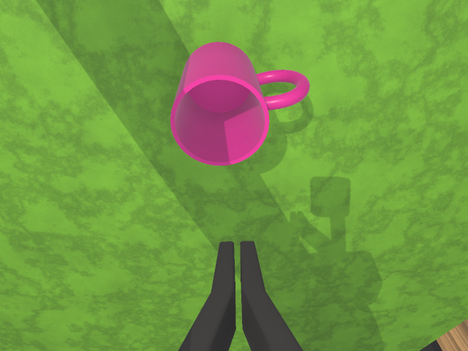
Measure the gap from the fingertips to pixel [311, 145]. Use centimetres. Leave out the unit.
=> 23.9
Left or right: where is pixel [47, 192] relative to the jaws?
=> left
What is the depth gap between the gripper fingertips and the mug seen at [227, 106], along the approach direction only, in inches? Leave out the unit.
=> 8.1
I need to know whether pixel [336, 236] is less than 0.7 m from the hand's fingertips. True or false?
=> True.
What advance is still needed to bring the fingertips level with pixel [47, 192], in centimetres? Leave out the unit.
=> 20.7
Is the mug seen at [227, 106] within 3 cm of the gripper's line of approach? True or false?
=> True.
